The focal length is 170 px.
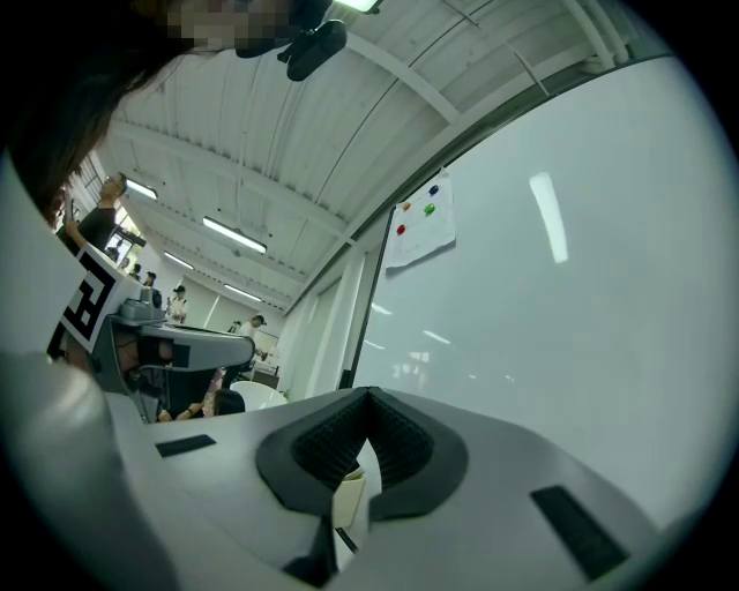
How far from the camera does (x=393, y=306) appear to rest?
0.35 m

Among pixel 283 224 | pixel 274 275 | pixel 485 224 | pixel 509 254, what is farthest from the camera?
pixel 274 275

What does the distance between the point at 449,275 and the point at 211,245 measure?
5028mm

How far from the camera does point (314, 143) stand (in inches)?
51.70

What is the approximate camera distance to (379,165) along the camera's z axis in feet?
4.69

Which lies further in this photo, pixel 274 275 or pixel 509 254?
pixel 274 275

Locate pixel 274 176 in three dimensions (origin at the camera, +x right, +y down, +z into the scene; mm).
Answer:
(-1145, -1469, 1678)

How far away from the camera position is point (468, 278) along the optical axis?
22.7 centimetres

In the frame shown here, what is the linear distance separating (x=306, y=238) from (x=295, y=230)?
22.1 cm

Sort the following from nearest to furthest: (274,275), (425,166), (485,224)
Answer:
(485,224), (425,166), (274,275)

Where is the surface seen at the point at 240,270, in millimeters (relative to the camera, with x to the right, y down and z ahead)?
(-3570, -775, 4149)

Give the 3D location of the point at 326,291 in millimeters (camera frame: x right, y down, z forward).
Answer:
(-869, -143, 3396)

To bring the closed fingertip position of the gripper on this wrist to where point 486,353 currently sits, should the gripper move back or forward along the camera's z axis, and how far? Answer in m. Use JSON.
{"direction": "forward", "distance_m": 0.059}

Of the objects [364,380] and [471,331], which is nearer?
[471,331]

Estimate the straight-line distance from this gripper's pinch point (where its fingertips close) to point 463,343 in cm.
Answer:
15.0

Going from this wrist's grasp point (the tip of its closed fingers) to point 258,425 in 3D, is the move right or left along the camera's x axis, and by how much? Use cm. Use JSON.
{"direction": "left", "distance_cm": 4.2}

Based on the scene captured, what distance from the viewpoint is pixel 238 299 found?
5243mm

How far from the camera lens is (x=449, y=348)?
208 mm

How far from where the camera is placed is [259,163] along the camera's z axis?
59.90 inches

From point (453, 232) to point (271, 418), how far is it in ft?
1.13

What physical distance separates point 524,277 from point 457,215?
0.642 feet

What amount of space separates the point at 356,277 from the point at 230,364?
6.262 ft

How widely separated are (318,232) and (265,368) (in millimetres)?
3336

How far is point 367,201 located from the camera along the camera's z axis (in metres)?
1.82

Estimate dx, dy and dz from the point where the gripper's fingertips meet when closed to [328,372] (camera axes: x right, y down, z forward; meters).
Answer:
(-0.399, 0.668, 1.504)

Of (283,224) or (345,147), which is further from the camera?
(283,224)

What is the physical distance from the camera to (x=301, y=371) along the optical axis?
117.76 inches
